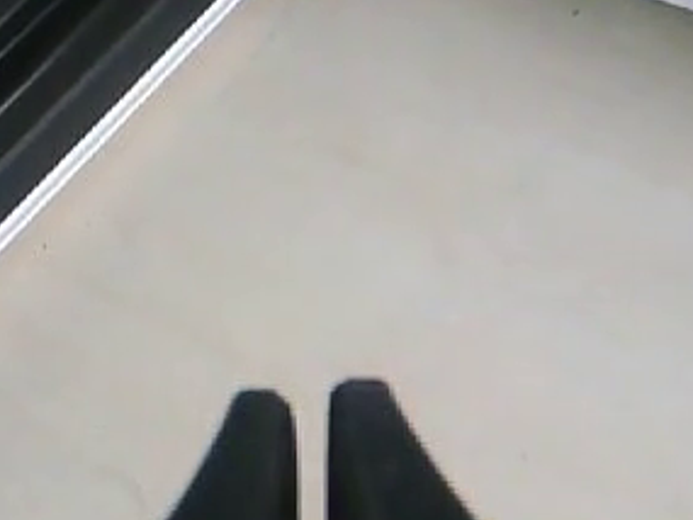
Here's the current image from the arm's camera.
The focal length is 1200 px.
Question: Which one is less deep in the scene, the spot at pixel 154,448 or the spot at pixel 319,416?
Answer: Between the spot at pixel 319,416 and the spot at pixel 154,448, the nearer to the camera turns out to be the spot at pixel 319,416.

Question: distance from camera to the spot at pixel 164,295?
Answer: The z-distance from the camera to the spot at pixel 164,295 is 39.1 centimeters.

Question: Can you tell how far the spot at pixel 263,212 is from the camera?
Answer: The camera sees the spot at pixel 263,212 at a depth of 40.1 centimeters.

